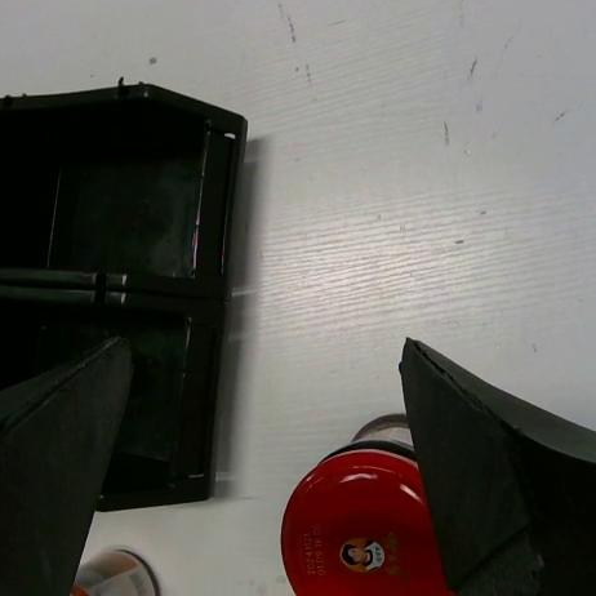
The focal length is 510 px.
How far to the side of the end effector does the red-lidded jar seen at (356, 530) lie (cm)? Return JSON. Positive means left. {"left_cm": -3}
